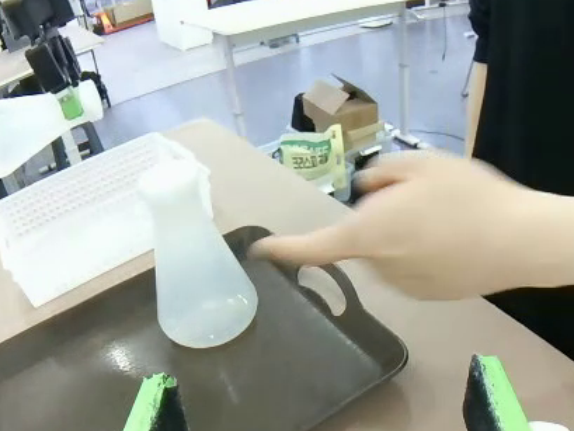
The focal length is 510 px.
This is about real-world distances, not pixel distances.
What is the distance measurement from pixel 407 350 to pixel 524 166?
21.1 cm

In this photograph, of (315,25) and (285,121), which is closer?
(315,25)

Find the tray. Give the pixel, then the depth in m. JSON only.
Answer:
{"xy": [308, 367], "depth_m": 0.447}

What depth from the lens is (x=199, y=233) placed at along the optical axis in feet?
1.437

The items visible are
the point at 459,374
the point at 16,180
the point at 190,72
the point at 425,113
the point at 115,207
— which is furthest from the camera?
the point at 190,72

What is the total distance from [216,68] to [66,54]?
421.6cm

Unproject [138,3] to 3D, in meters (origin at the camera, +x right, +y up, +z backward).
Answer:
(-2.127, 3.037, -6.635)

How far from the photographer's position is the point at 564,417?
13.93 inches

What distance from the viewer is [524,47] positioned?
1.355 ft

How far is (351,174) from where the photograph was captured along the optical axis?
7.580 ft

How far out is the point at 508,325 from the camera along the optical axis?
1.492 feet

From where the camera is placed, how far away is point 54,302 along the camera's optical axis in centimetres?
58.3

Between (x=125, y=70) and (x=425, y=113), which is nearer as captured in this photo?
(x=425, y=113)

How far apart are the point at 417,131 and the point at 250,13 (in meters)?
1.259

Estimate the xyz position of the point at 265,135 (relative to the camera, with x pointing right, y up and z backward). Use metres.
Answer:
(-0.131, 0.490, -3.086)

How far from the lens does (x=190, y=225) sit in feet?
1.411

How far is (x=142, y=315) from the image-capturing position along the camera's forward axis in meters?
0.537

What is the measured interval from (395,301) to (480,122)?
0.214m
